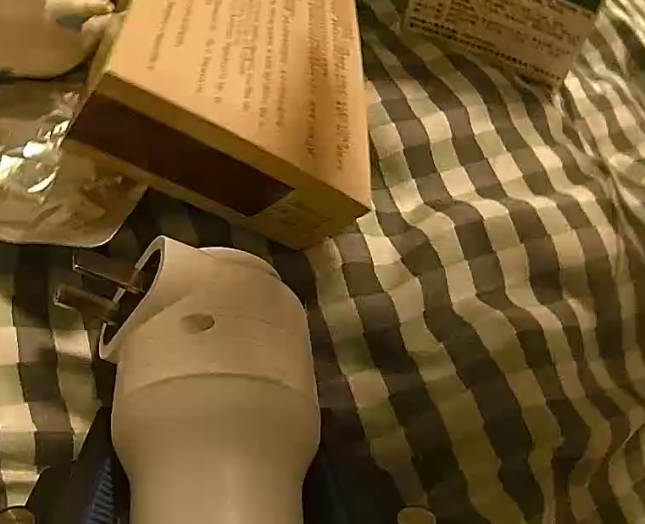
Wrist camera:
Along the viewing direction, how far away is the point at x=99, y=471?
=> ~9 cm
Along the viewing direction, how far away is the point at x=89, y=472?
=> ~8 cm
Along the viewing direction, how far away is the point at x=277, y=458?
=> ~9 cm
Along the viewing direction, how far away is the point at x=292, y=444?
=> ~9 cm
